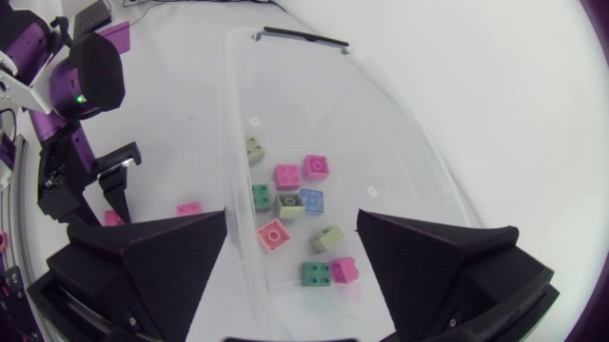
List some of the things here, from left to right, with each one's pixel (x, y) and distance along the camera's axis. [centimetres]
1. pink toy brick: [191, 208], 23.8 cm
2. light green toy brick: [255, 151], 30.4 cm
3. dark green toy brick: [261, 192], 27.5 cm
4. pink toy brick: [273, 235], 25.0 cm
5. pink toy brick: [286, 177], 29.7 cm
6. light green toy brick: [289, 206], 26.4 cm
7. blue toy brick: [312, 199], 29.0 cm
8. dark green toy brick: [313, 274], 23.9 cm
9. pink toy brick: [315, 167], 32.1 cm
10. light green toy brick: [327, 237], 26.6 cm
11. pink toy brick: [343, 270], 23.4 cm

